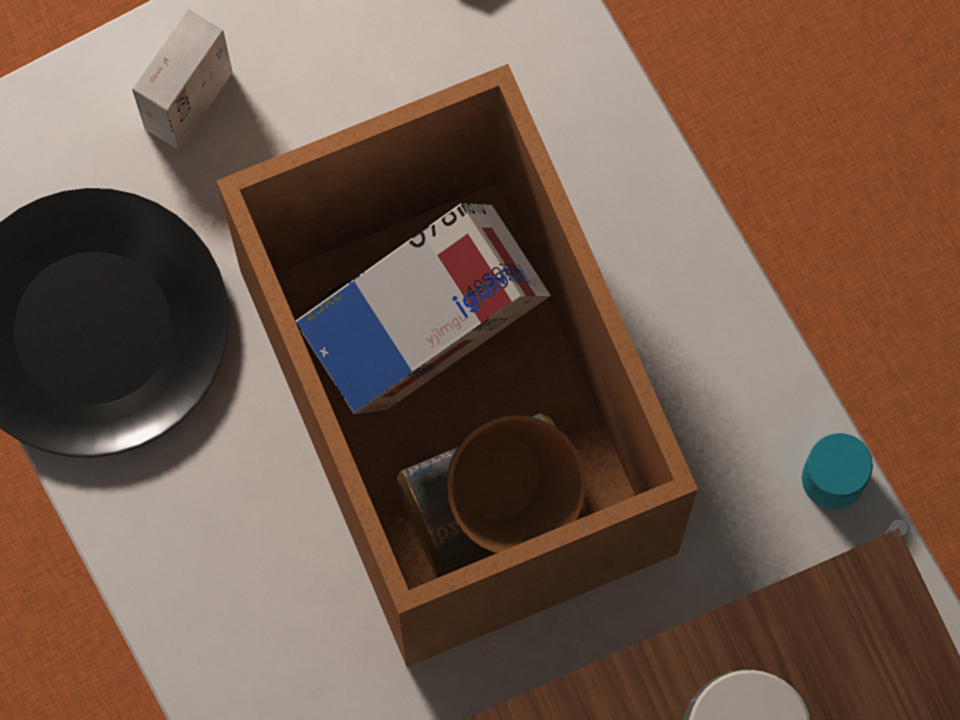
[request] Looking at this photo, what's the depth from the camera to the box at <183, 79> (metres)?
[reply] Roughly 2.30 m
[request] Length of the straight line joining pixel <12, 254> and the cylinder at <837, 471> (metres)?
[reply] Roughly 0.59 m
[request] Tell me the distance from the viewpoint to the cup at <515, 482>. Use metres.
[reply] Roughly 2.25 m
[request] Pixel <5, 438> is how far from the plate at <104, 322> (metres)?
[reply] Roughly 0.89 m
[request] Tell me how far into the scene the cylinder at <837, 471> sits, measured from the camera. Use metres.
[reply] Roughly 2.28 m
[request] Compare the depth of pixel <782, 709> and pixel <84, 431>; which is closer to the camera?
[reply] Pixel <782, 709>
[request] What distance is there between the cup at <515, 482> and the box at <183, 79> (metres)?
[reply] Roughly 0.36 m
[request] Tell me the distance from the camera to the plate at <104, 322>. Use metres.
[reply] Roughly 2.35 m
